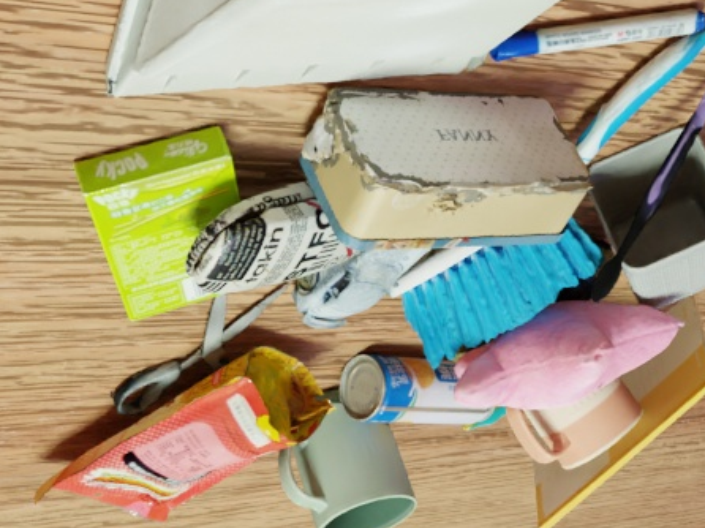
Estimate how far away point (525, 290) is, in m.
1.13
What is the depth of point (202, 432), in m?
1.05
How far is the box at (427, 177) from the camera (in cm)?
89.1
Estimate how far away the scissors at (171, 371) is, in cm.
104.9
